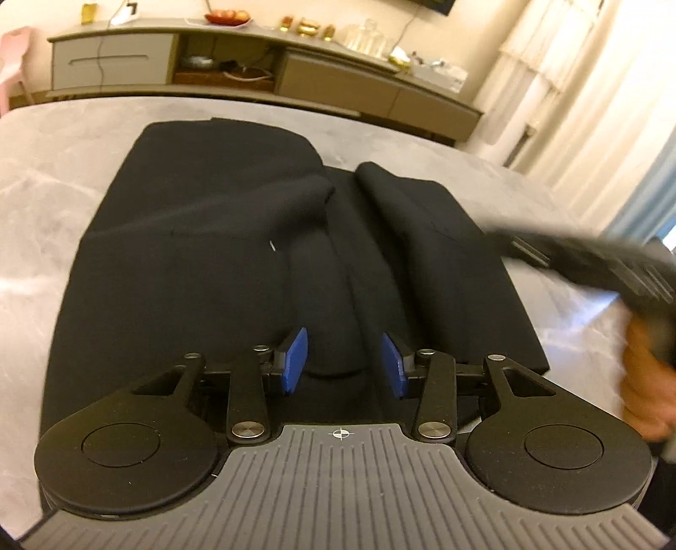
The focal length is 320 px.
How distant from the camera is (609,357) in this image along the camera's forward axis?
289 millimetres

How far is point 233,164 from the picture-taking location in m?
0.240

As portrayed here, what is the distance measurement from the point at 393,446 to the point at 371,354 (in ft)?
0.373

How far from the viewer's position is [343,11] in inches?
50.29

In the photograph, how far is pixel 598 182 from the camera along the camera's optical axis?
1488 millimetres

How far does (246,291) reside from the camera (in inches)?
6.37

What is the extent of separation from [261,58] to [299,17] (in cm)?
30.9

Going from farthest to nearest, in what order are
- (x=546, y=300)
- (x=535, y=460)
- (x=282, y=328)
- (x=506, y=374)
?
(x=546, y=300) > (x=282, y=328) > (x=506, y=374) > (x=535, y=460)

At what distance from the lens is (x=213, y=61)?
1132 mm

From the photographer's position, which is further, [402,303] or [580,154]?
[580,154]

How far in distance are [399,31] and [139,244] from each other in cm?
190.7

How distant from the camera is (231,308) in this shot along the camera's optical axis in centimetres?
15.3

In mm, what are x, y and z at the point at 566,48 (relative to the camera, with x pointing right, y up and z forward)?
(1418, 1388, 1278)

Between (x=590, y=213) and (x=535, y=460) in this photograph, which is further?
(x=590, y=213)

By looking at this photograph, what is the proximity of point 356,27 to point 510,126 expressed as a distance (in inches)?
44.63

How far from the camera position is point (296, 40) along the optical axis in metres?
1.118

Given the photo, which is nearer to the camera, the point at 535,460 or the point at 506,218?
the point at 535,460

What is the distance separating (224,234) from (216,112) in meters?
0.229

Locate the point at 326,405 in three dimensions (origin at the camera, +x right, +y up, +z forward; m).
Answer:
(-0.010, -0.068, 0.140)

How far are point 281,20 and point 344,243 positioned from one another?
1606 millimetres

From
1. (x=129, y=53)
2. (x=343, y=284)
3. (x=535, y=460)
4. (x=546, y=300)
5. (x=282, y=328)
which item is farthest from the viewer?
(x=129, y=53)

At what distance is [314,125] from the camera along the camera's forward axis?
0.380 m

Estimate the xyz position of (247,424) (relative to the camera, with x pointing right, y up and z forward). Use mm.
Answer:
(-22, -36, 61)
